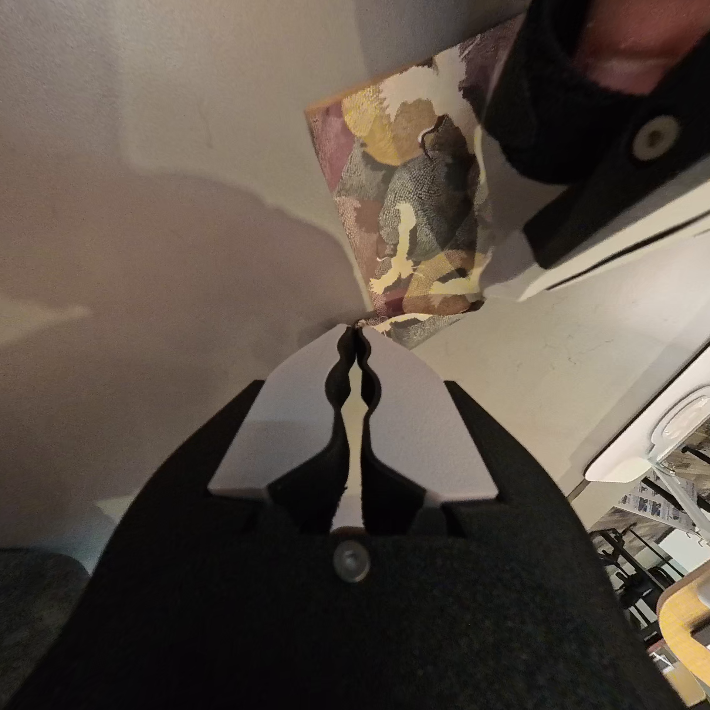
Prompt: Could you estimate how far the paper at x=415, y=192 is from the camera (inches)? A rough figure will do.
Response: 5 inches

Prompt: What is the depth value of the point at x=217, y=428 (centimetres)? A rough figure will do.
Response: 8 centimetres

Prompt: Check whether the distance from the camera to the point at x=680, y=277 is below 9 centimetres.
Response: No

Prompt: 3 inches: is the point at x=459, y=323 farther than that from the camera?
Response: Yes

